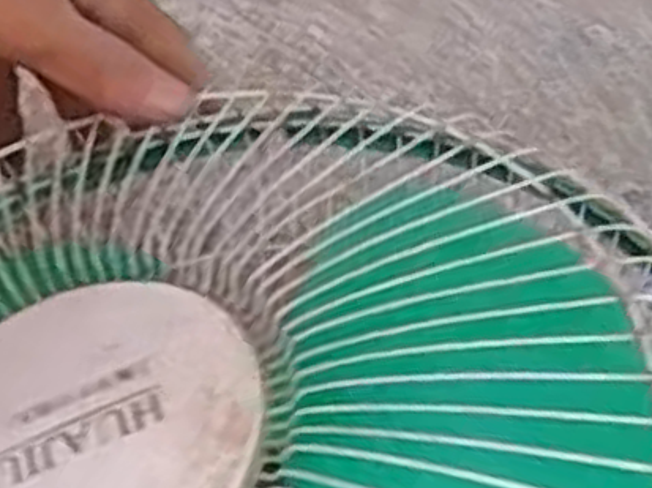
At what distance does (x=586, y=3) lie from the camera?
70.8 cm

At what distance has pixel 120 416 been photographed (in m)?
0.259

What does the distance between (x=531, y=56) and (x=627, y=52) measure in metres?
0.060

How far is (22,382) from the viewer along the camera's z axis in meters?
0.274

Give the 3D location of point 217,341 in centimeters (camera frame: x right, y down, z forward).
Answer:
(-2.7, 2.4, 27.0)

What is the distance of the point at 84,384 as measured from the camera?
0.882 ft

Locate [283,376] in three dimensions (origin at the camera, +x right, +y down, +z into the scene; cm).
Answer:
(-1.0, 3.2, 26.1)

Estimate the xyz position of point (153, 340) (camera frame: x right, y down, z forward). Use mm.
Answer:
(-44, 24, 275)

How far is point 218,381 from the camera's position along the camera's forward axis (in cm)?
26.0

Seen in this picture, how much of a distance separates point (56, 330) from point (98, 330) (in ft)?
0.040

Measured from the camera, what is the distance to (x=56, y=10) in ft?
1.085

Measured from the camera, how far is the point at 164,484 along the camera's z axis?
0.807 feet

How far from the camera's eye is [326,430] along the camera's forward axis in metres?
0.306

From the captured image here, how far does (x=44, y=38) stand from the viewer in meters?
0.325
